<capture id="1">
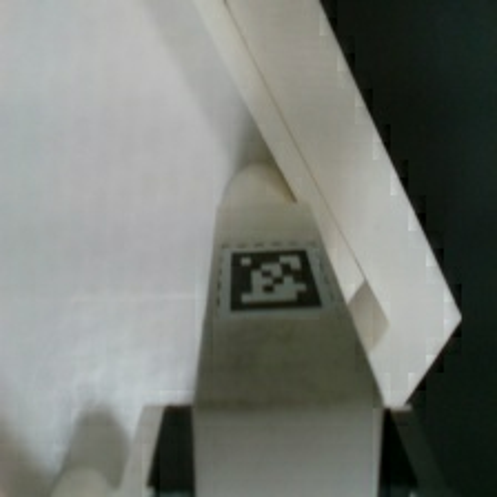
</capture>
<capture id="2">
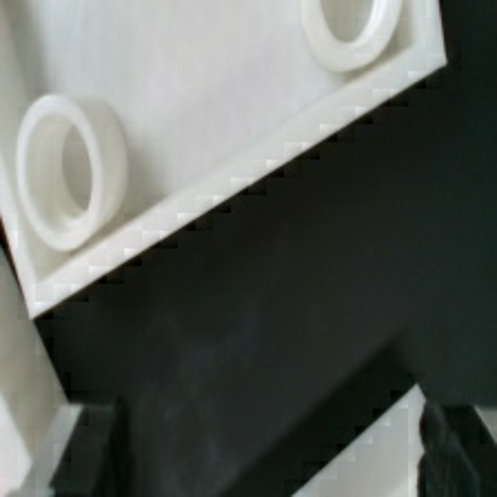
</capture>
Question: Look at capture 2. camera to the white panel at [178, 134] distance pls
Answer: Maybe 15.5 cm.

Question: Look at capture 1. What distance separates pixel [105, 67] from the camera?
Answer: I'd estimate 12.9 cm.

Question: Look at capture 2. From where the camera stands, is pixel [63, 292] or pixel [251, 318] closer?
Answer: Pixel [63, 292] is the nearer one.

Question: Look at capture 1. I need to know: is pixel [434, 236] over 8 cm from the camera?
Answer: yes

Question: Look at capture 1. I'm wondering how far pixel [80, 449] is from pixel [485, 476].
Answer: Around 20.1 cm.

